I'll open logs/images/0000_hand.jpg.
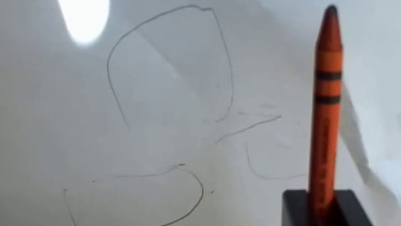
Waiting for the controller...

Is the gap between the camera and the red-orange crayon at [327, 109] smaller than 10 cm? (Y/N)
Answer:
N
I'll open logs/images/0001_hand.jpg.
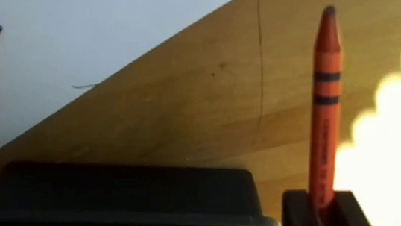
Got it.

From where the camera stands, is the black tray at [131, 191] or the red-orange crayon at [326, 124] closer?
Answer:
the red-orange crayon
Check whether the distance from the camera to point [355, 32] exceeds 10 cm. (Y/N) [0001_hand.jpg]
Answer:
Y
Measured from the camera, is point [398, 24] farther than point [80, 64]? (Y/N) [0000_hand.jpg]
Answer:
N
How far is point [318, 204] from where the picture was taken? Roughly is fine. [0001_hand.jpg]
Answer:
~16 cm
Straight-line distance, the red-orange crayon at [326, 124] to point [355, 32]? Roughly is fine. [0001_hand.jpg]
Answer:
~12 cm
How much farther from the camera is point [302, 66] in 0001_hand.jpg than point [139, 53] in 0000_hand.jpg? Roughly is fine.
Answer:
4 cm
